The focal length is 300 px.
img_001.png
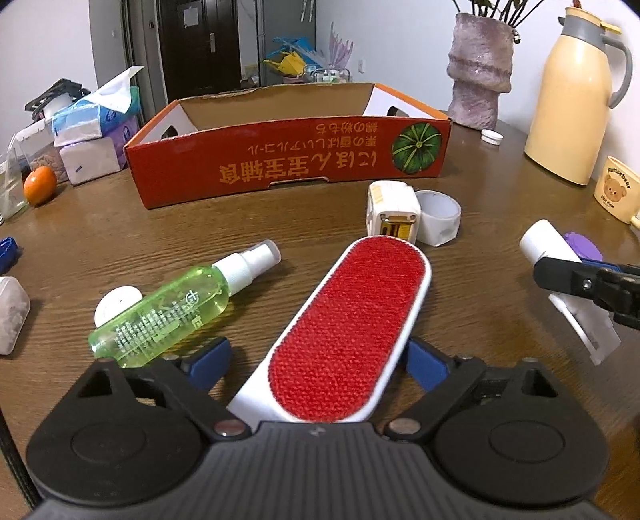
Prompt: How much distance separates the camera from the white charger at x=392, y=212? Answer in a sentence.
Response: From the viewpoint of this photo, the white charger at x=392, y=212 is 190 mm away.

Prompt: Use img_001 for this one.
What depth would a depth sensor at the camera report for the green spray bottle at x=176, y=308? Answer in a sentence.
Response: The green spray bottle at x=176, y=308 has a depth from the camera of 146 mm.

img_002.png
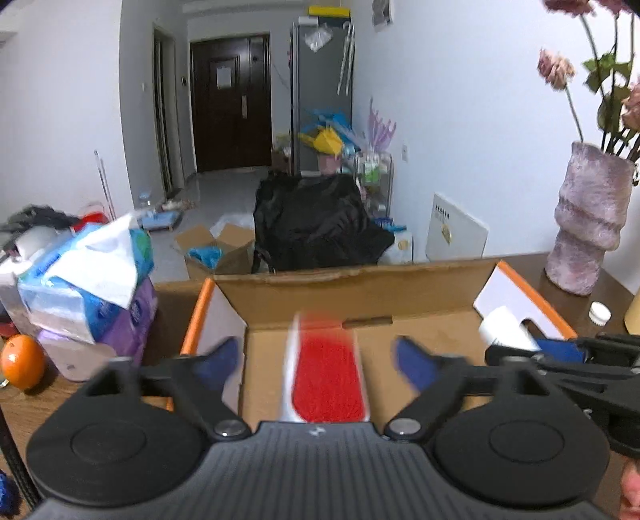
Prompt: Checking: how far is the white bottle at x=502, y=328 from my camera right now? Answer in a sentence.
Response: The z-distance from the camera to the white bottle at x=502, y=328 is 172 mm.

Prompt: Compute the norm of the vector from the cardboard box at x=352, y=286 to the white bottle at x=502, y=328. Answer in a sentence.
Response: The actual distance between the cardboard box at x=352, y=286 and the white bottle at x=502, y=328 is close to 162 mm.

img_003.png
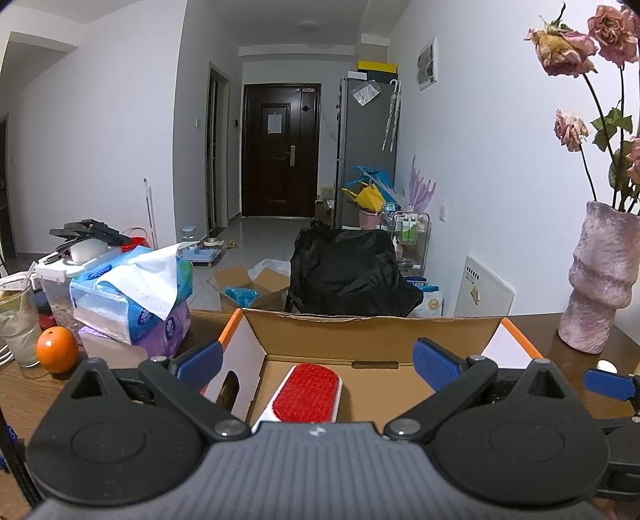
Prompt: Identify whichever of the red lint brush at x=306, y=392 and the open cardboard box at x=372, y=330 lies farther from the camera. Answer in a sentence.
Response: Ranking the red lint brush at x=306, y=392 and the open cardboard box at x=372, y=330 by depth, the farther comes out as the open cardboard box.

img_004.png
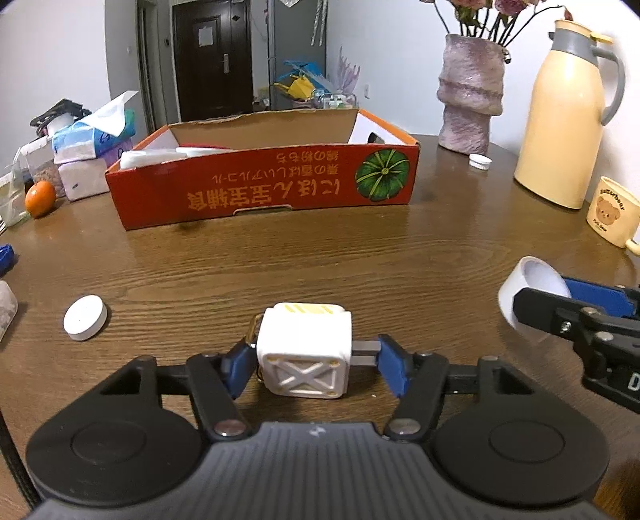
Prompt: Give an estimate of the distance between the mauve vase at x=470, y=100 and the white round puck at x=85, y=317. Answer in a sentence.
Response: Measured point to point, the mauve vase at x=470, y=100 and the white round puck at x=85, y=317 are 619 mm apart.

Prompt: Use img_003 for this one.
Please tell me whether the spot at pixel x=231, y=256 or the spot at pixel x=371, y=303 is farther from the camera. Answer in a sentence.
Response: Seen from the camera, of the spot at pixel x=231, y=256 and the spot at pixel x=371, y=303 the further one is the spot at pixel x=231, y=256.

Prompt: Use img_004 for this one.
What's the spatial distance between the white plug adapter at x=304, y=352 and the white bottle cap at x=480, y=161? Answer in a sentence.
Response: Measured point to point, the white plug adapter at x=304, y=352 and the white bottle cap at x=480, y=161 are 475 mm apart.

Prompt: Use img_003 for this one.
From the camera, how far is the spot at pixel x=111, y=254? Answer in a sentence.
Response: The spot at pixel x=111, y=254 sits 332 mm from the camera.

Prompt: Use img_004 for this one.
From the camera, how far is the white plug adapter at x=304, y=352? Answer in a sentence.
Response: The depth of the white plug adapter at x=304, y=352 is 127 mm.

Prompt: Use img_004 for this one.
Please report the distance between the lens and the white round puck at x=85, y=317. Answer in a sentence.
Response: The distance from the camera to the white round puck at x=85, y=317 is 172 mm.

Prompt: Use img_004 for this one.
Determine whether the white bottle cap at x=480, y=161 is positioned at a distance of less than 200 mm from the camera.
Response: no

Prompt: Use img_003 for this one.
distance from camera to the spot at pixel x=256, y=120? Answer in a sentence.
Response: The depth of the spot at pixel x=256, y=120 is 4090 mm.

